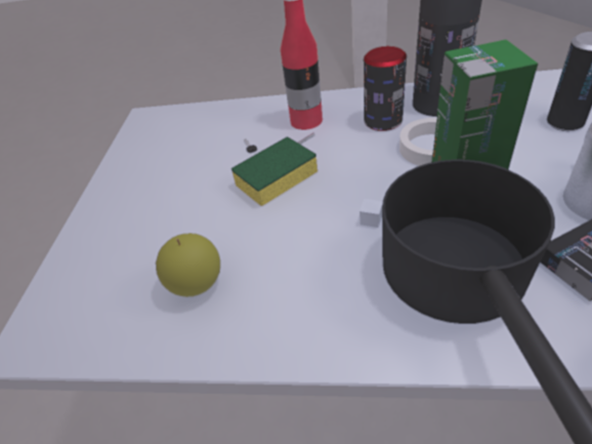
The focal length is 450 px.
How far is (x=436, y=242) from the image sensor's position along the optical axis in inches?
22.58

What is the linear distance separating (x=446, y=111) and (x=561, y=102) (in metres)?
0.254

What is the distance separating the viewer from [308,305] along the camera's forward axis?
532 millimetres

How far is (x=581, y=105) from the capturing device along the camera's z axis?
0.671 metres

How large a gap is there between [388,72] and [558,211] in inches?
12.07

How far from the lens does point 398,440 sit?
1.197m

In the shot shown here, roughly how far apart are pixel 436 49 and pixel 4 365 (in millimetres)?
738

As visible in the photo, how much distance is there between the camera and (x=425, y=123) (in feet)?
2.393

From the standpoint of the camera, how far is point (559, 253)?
1.682ft

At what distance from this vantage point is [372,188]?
66.7 centimetres

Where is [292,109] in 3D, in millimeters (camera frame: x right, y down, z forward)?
(-7, -196, 778)

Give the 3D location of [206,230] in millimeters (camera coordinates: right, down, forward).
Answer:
(-131, 12, 643)

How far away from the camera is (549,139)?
2.291 feet

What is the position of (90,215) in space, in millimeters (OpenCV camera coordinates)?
(-329, -10, 697)

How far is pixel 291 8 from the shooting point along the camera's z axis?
667 millimetres
